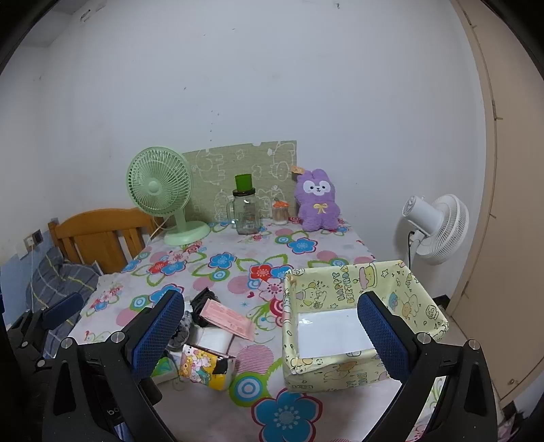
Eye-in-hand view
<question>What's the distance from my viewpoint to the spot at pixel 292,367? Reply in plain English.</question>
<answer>From the viewpoint of this photo, the spot at pixel 292,367 is 17 cm away.</answer>
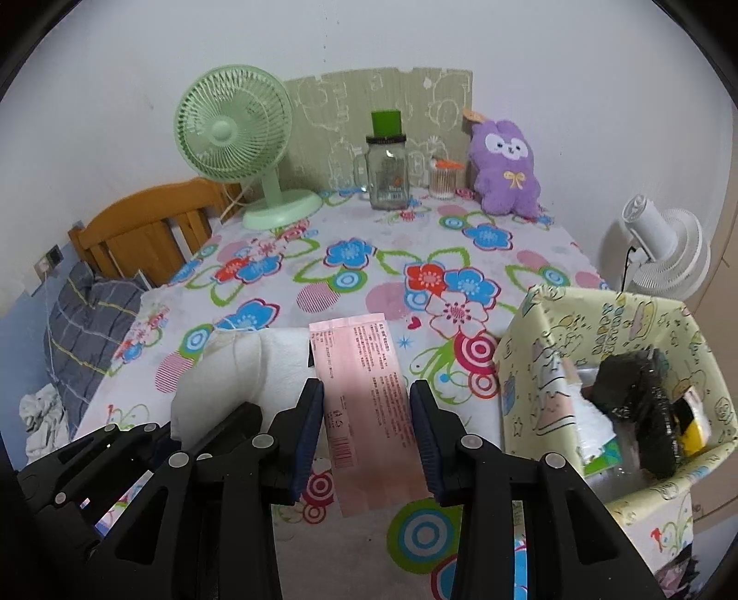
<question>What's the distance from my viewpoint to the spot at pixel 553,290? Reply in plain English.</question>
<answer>From the viewpoint of this photo, the spot at pixel 553,290 is 16 cm away.</answer>
